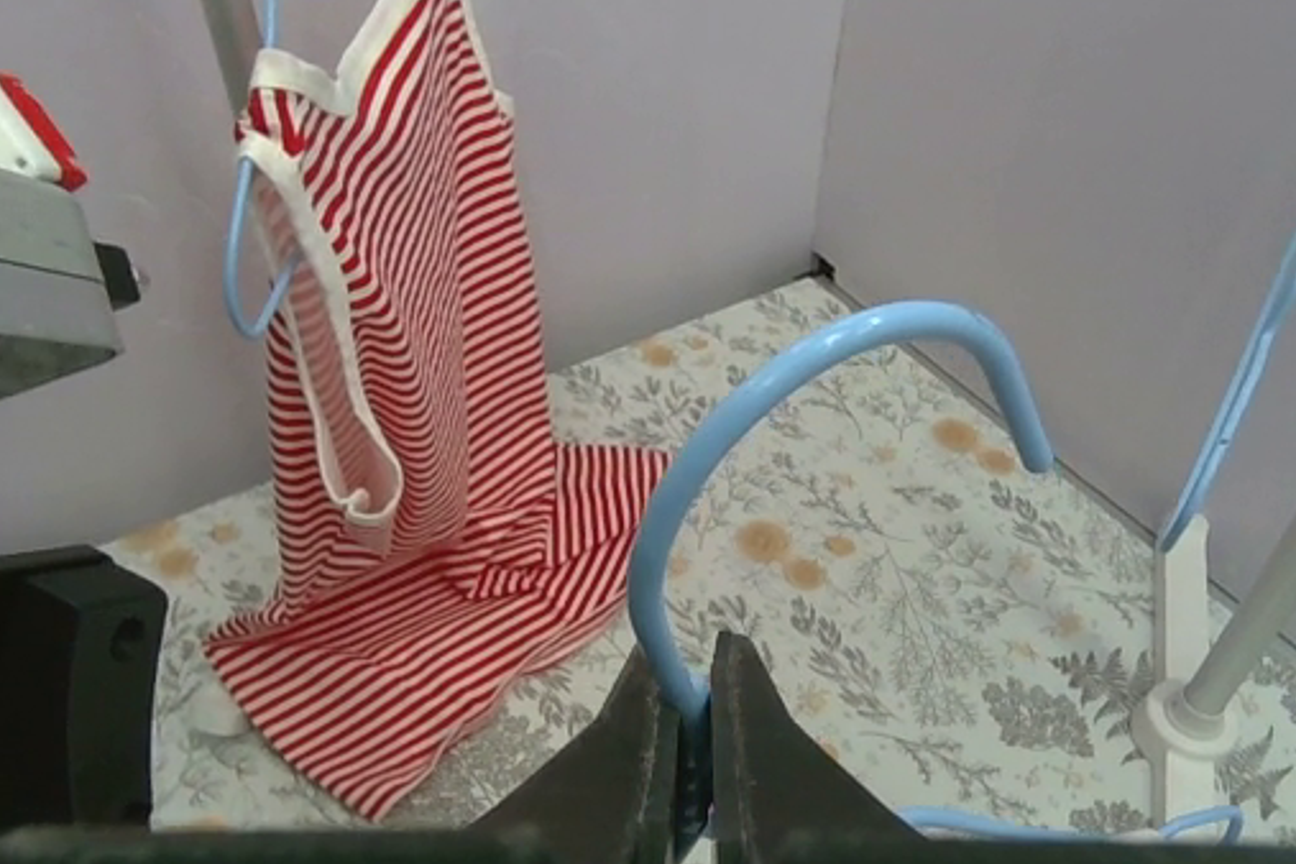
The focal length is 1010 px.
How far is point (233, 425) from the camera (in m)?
0.736
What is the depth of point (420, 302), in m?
0.489
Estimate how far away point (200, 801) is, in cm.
56.8
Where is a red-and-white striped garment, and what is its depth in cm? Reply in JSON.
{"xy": [456, 543], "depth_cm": 65.0}
